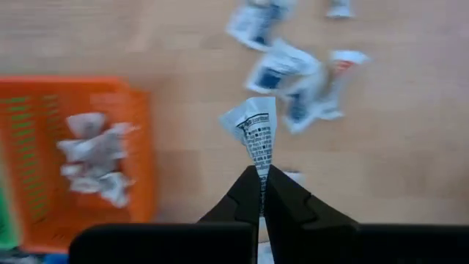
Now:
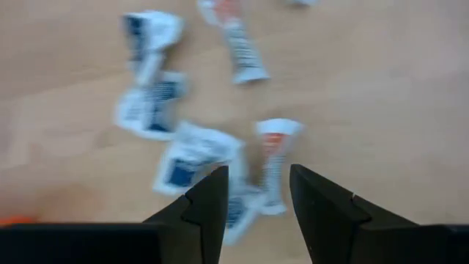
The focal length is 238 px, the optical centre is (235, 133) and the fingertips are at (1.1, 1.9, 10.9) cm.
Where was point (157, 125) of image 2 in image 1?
[261, 38]
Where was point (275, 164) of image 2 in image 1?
[340, 83]
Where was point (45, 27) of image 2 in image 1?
out of view
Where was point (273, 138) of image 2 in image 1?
[343, 64]
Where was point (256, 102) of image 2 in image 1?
[338, 34]
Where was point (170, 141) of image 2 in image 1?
[265, 52]
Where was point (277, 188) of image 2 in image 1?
[336, 100]
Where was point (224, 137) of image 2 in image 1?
[307, 57]
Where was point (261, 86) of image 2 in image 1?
[345, 22]
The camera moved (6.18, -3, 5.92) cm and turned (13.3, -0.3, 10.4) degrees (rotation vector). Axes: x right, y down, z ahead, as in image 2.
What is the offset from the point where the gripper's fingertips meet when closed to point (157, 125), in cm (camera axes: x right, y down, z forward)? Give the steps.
Same point in image 1: (261, 38)
Lens distortion: small
Corrected for the turn = (261, 38) rotated by (-13.3, 0.3, -10.4) degrees = (249, 94)
Parallax in x = 249 - 157 = 92 px
Pixels from centre = 249 - 235 = 14 px
Depth = (focal length * move right - pixels from centre * move ahead) / parallax = (238 * 6.18 - 14 * 5.92) / 92 = (1470.84 - 82.88) / 92 = 1387.96 / 92 = 15.1 cm
Right of the camera = (x - centre x) * depth / focal length = (157 - 235) * 15.1 / 238 = -4.9 cm
Down from the camera = (y - centre y) * depth / focal length = (125 - 133) * 15.1 / 238 = -0.5 cm
From the fingertips = (right, down, depth) - fingertips = (-4.9, -0.5, 15.1) - (1.1, 1.9, 10.9) = (-6.0, -2.4, 4.2) cm
Would closing now pinch that exact spot? no
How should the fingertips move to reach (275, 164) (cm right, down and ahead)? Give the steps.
Same point in image 1: (340, 83)
Lens distortion: small
Corrected for the turn = (340, 83) rotated by (-13.3, 0.3, -10.4) degrees = (333, 121)
Parallax in x = 333 - 275 = 58 px
Pixels from centre = 333 - 235 = 98 px
Depth = (focal length * move right - pixels from centre * move ahead) / parallax = (238 * 6.18 - 98 * 5.92) / 58 = (1470.84 - 580.16) / 58 = 890.68 / 58 = 15.4 cm
Right of the camera = (x - centre x) * depth / focal length = (275 - 235) * 15.4 / 238 = 2.6 cm
Down from the camera = (y - centre y) * depth / focal length = (164 - 133) * 15.4 / 238 = 2.0 cm
From the fingertips = (right, down, depth) - fingertips = (2.6, 2.0, 15.4) - (1.1, 1.9, 10.9) = (1.5, 0.1, 4.5) cm
Would closing now pinch that exact spot? no
